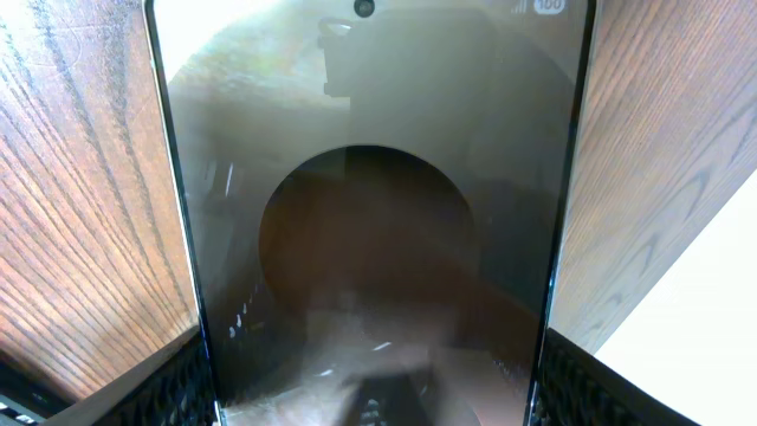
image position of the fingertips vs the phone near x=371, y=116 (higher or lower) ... lower
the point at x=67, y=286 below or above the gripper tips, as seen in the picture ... above
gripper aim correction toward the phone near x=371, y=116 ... left: 0.1 centimeters, up: 5.6 centimeters
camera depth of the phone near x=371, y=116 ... 7.7 centimeters
